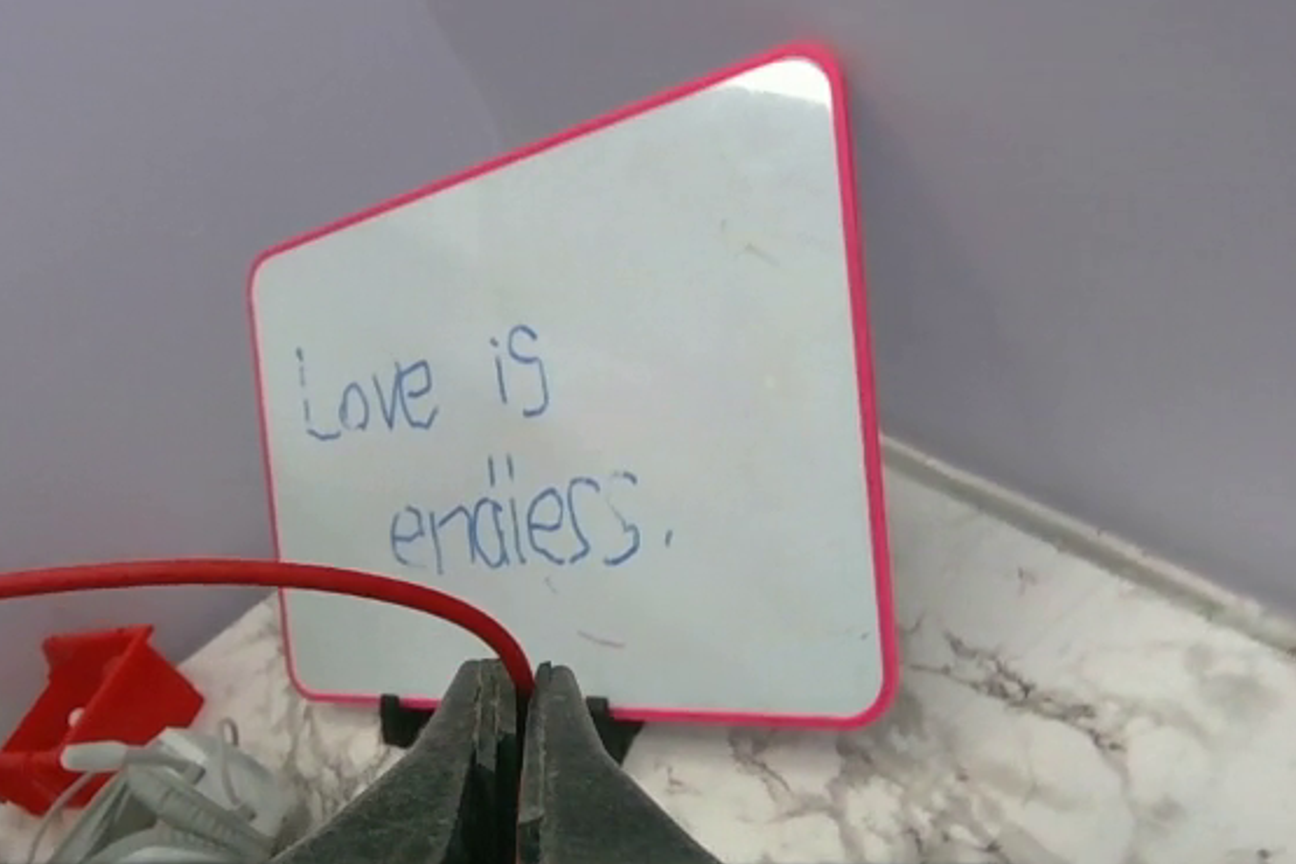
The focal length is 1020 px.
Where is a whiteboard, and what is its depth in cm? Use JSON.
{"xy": [568, 374], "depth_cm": 52.5}
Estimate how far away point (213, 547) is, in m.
0.872
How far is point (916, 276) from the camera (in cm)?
49.2
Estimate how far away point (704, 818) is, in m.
0.488
